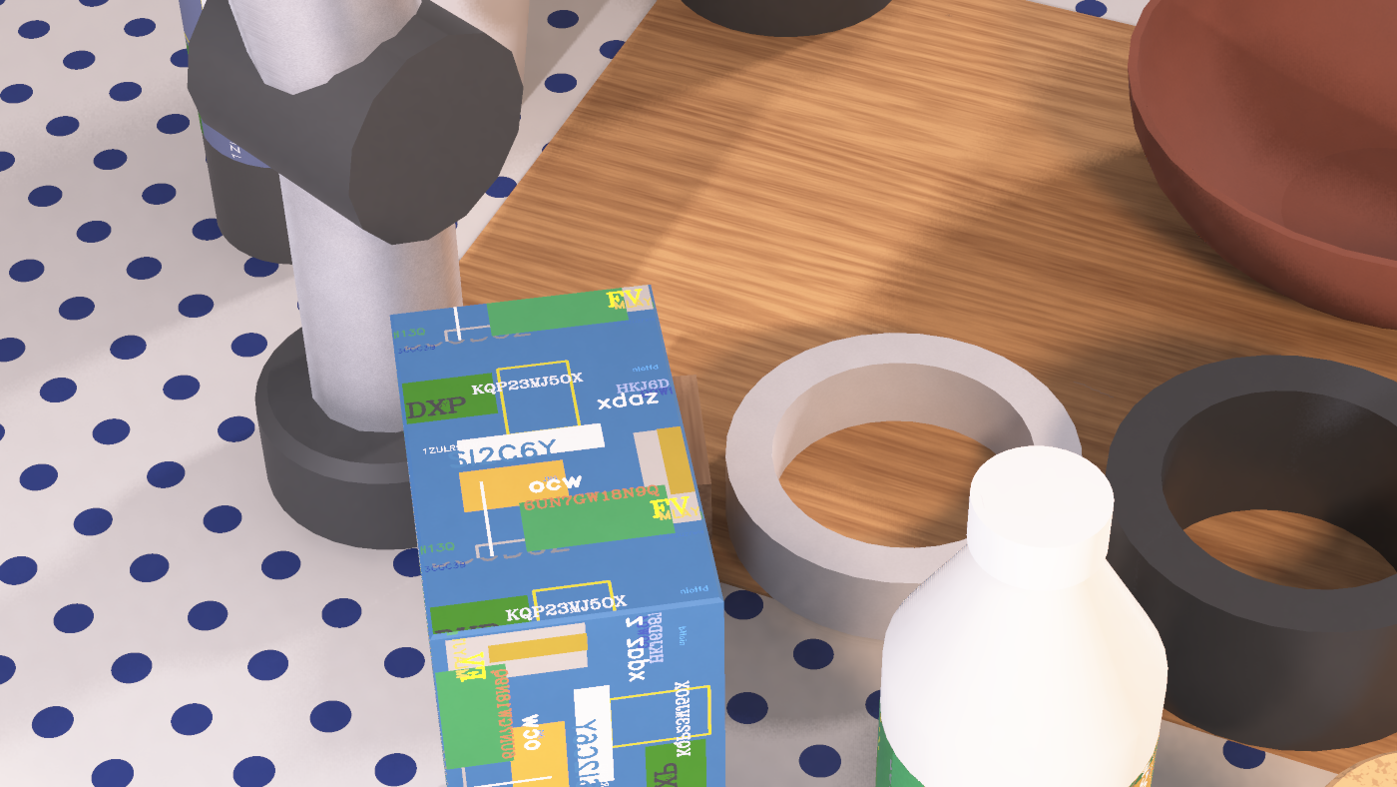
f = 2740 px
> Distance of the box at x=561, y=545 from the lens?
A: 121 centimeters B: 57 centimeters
B
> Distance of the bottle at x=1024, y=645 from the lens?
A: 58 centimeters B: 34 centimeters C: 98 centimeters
A
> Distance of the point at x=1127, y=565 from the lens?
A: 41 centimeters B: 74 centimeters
B
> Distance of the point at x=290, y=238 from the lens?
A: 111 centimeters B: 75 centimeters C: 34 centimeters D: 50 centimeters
B
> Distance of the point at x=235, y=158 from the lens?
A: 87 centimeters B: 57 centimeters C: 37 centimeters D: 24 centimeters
A
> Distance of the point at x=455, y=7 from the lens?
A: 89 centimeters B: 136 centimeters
A
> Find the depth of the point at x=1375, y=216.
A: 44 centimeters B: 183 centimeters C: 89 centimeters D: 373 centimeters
C
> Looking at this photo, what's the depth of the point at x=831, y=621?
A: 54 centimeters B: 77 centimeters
B
